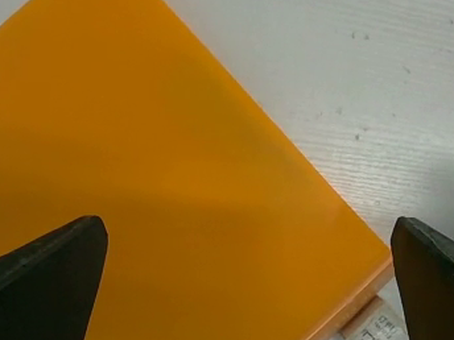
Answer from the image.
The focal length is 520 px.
> Is 7 centimeters more than the distance from the fingertips to the orange folder located at (91,191)? Answer yes or no.
No
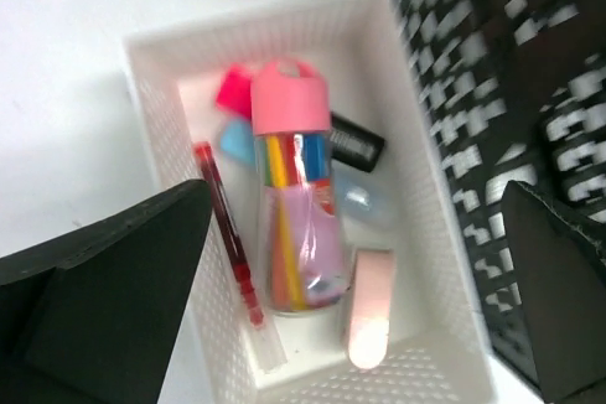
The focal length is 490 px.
> Is 10 centimeters more than the distance from the fingertips to the pink eraser? Answer yes or no.
No
